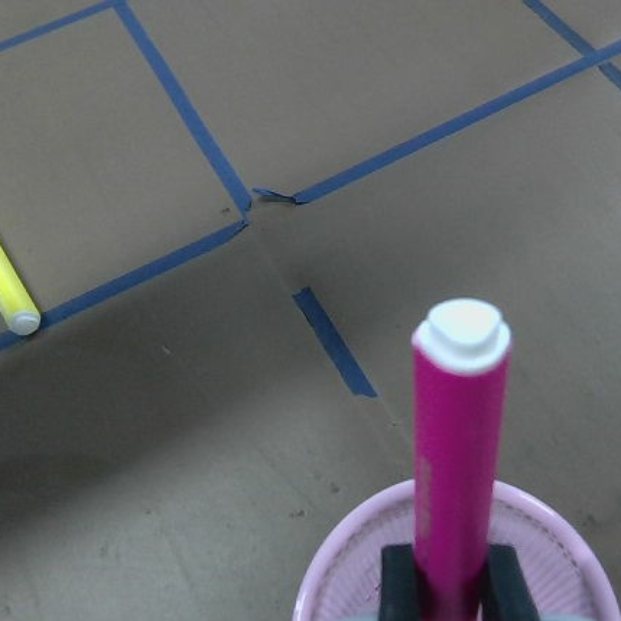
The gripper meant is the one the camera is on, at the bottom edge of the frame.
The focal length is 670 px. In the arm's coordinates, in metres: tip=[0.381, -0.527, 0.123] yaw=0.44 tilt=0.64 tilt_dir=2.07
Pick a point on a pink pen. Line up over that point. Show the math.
Pink pen: at (457, 478)
Going straight down, the gripper lands at: (449, 593)
Offset right in the picture: about 0.001 m
Offset up in the picture: about 0.009 m
Picture right, in the arm's axes = (cos(yaw), sin(yaw)) = (cos(0.44), sin(0.44)) = (0.905, 0.426)
Picture up, in the arm's axes = (-sin(yaw), cos(yaw)) = (-0.426, 0.905)
Move = offset right * picture right + offset up * picture up = 0.001 * (0.905, 0.426) + 0.009 * (-0.426, 0.905) = (-0.003, 0.009) m
Target = tip + move = (0.381, -0.527) + (-0.003, 0.009) = (0.378, -0.518) m
Distance to move = sqrt((-0.003)^2 + 0.009^2) = 0.009 m
Lined up to begin with (within 0.02 m)? 0.009 < 0.02, so yes
